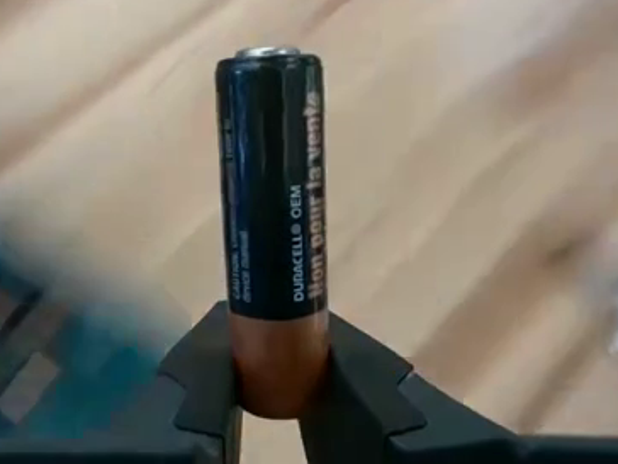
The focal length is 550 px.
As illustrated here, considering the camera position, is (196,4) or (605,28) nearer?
(196,4)

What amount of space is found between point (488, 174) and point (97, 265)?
0.24 metres

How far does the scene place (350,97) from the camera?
0.33 meters

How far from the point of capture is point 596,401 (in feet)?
1.19

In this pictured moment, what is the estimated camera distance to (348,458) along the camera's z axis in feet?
0.24

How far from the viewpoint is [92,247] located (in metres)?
0.27

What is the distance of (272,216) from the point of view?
7.5 cm

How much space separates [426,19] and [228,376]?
33.7 centimetres

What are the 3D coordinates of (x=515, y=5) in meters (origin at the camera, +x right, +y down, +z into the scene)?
(0.134, -0.149, 0.387)

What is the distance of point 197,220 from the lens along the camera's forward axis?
290 mm

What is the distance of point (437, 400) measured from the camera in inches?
2.75

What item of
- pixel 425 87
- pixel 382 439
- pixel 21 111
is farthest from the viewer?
pixel 425 87

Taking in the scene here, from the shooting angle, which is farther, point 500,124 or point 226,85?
point 500,124

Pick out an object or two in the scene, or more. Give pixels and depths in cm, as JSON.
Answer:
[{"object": "black-and-copper battery", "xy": [269, 228], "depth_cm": 7.6}]

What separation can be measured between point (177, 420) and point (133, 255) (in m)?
0.23

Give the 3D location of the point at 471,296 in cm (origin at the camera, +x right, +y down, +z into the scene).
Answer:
(9.4, 3.8, 34.3)

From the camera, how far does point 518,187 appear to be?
1.201 feet

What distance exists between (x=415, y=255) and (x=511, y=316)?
72 mm
